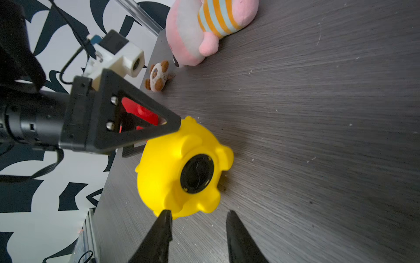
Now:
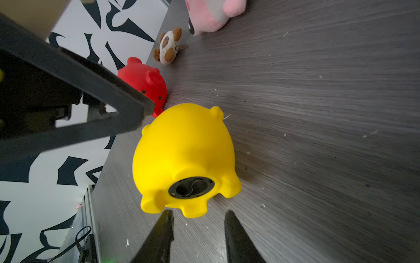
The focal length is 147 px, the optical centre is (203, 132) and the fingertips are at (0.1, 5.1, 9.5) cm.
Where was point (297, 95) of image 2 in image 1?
[260, 126]
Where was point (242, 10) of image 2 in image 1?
[215, 51]
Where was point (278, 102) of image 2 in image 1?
[247, 131]
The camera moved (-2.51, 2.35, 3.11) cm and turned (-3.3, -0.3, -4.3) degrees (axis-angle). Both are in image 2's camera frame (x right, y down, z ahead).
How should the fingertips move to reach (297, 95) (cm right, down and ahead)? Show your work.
In image 1: (260, 126)
Lens distortion: small
Corrected for the turn = (260, 126) rotated by (3.3, 0.3, 4.3) degrees = (262, 122)
Disparity in x = 262 - 297 = -35 px
Pixels from centre = 262 - 203 = 59 px
Depth = (focal length × move right - pixels from centre × move ahead) / disparity = (147 × (-2.51) - 59 × 3.11) / (-35) = (-368.97 - 183.49) / (-35) = -552.46 / (-35) = 15.8 cm
Right of the camera ≈ 10.1 cm
Down from the camera ≈ -3.7 cm
From the fingertips = (right, down, depth) - fingertips = (10.1, -3.7, 15.8) - (0.1, 5.1, 9.5) = (10.0, -8.8, 6.3) cm
Between the fingers? no
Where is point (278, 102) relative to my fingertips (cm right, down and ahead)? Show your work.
In image 1: (247, 131)
Lens distortion: small
Corrected for the turn = (247, 131) rotated by (3.3, 0.3, 4.3) degrees = (248, 126)
Disparity in x = 248 - 278 = -30 px
Pixels from centre = 248 - 203 = 45 px
Depth = (focal length × move right - pixels from centre × move ahead) / disparity = (147 × (-2.51) - 45 × 3.11) / (-30) = (-368.97 - 139.95) / (-30) = -508.92 / (-30) = 17.0 cm
Right of the camera ≈ 8.7 cm
Down from the camera ≈ -3.2 cm
From the fingertips = (right, down, depth) - fingertips = (8.7, -3.2, 17.0) - (0.1, 5.1, 9.5) = (8.6, -8.3, 7.5) cm
Between the fingers? no
